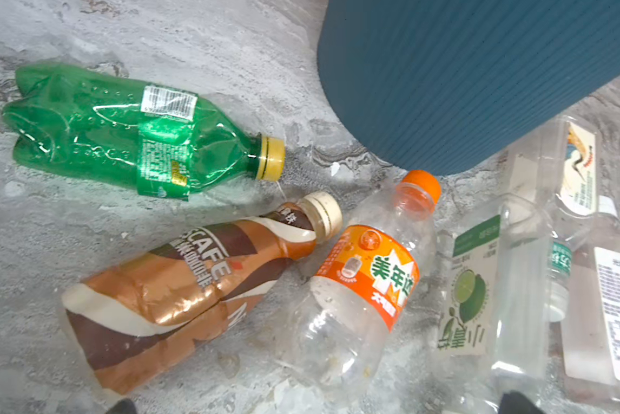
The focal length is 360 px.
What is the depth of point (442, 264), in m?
0.30
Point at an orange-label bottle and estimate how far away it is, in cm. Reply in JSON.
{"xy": [370, 262], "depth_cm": 21.2}
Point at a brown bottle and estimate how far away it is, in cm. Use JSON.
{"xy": [161, 303], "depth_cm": 17.2}
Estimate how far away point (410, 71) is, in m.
0.23
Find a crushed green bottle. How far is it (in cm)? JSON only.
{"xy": [132, 134], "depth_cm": 22.2}
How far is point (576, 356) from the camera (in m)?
0.30
